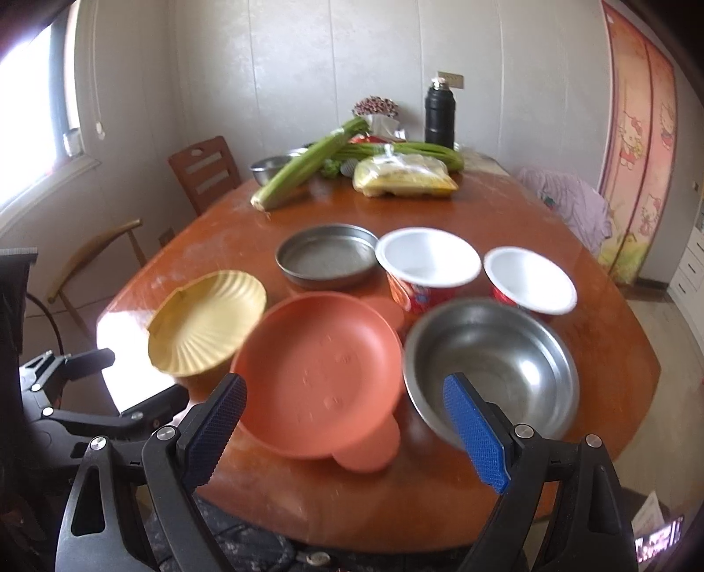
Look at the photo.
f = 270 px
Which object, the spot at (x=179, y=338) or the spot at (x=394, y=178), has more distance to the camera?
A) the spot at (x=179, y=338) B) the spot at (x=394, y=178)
B)
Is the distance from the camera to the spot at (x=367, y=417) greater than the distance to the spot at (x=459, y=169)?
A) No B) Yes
A)
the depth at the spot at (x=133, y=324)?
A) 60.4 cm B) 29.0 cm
B)
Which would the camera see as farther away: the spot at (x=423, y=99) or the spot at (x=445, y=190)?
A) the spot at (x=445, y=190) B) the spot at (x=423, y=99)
B)
